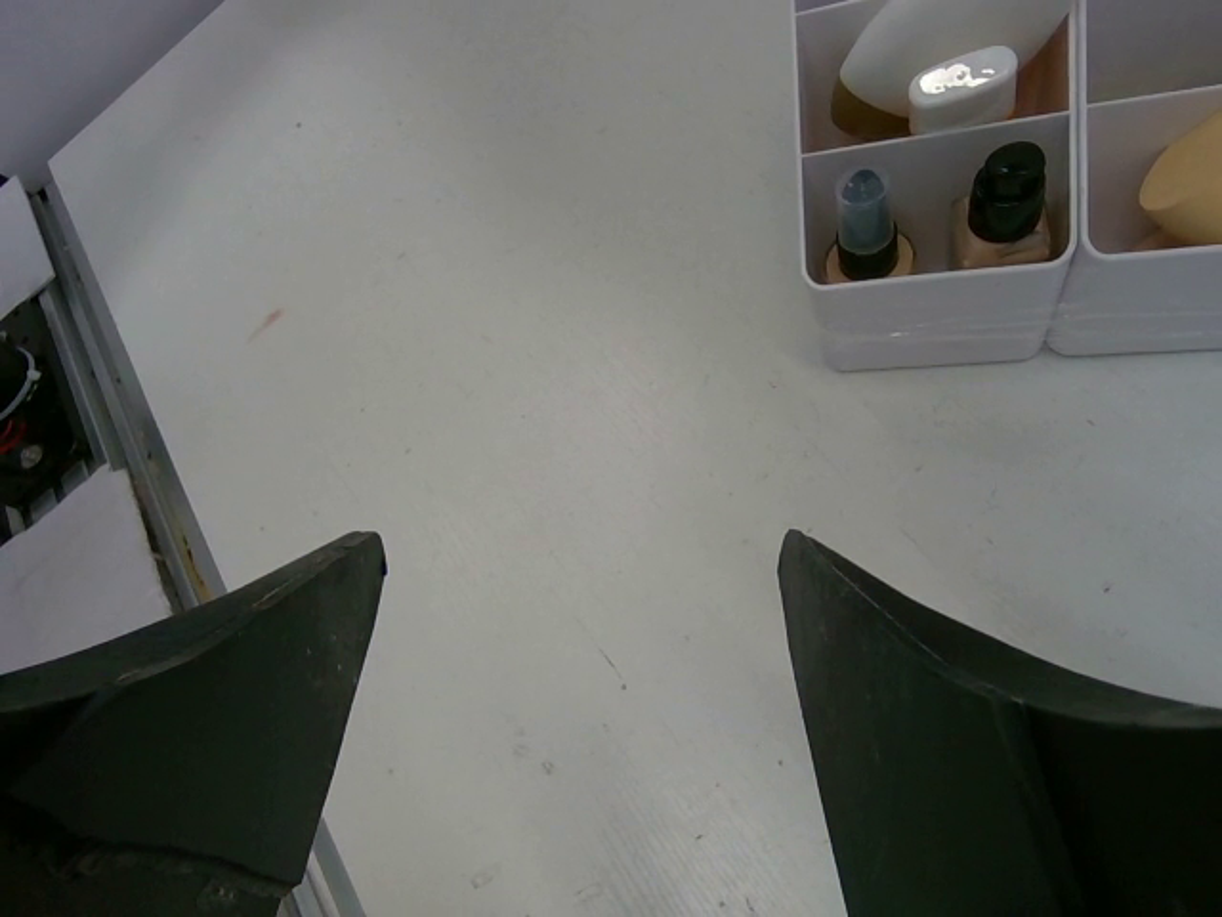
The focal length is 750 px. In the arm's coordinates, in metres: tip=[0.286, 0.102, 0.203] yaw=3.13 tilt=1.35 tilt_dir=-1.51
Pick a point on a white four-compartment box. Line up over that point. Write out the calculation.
White four-compartment box: pixel (936, 316)
Going straight down, the gripper lands at: (741, 695)
Error right in the picture ≈ 0.096 m
Error up in the picture ≈ 0.134 m
Picture right, in the arm's axes = (cos(yaw), sin(yaw)) = (cos(3.13), sin(3.13)) = (-1.000, 0.012)
Picture up, in the arm's axes = (-sin(yaw), cos(yaw)) = (-0.012, -1.000)
Move = error right · picture right + error up · picture up = 0.096 · (-1.000, 0.012) + 0.134 · (-0.012, -1.000) = (-0.098, -0.133) m
New position = tip + move = (0.286, 0.102) + (-0.098, -0.133) = (0.188, -0.031) m
Length of the move = √((-0.098)² + (-0.133)²) = 0.165 m
Already lined up (within 0.02 m)? 0.165 ≥ 0.02, so no
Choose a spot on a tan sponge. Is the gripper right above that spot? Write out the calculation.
Tan sponge: pixel (1184, 182)
Going straight down, the gripper lands at: (741, 695)
Error right in the picture ≈ 0.173 m
Error up in the picture ≈ 0.144 m
Picture right, in the arm's axes = (cos(yaw), sin(yaw)) = (cos(3.13), sin(3.13)) = (-1.000, 0.012)
Picture up, in the arm's axes = (-sin(yaw), cos(yaw)) = (-0.012, -1.000)
Move = error right · picture right + error up · picture up = 0.173 · (-1.000, 0.012) + 0.144 · (-0.012, -1.000) = (-0.175, -0.142) m
New position = tip + move = (0.286, 0.102) + (-0.175, -0.142) = (0.111, -0.040) m
Length of the move = √((-0.175)² + (-0.142)²) = 0.225 m
Lined up (within 0.02 m)? 0.225 ≥ 0.02, so no
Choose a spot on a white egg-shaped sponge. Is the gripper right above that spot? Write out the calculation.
White egg-shaped sponge: pixel (913, 46)
Going straight down, the gripper lands at: (741, 695)
Error right in the picture ≈ 0.098 m
Error up in the picture ≈ 0.200 m
Picture right, in the arm's axes = (cos(yaw), sin(yaw)) = (cos(3.13), sin(3.13)) = (-1.000, 0.012)
Picture up, in the arm's axes = (-sin(yaw), cos(yaw)) = (-0.012, -1.000)
Move = error right · picture right + error up · picture up = 0.098 · (-1.000, 0.012) + 0.200 · (-0.012, -1.000) = (-0.100, -0.199) m
New position = tip + move = (0.286, 0.102) + (-0.100, -0.199) = (0.186, -0.097) m
Length of the move = √((-0.100)² + (-0.199)²) = 0.223 m
Lined up (within 0.02 m)? 0.223 ≥ 0.02, so no
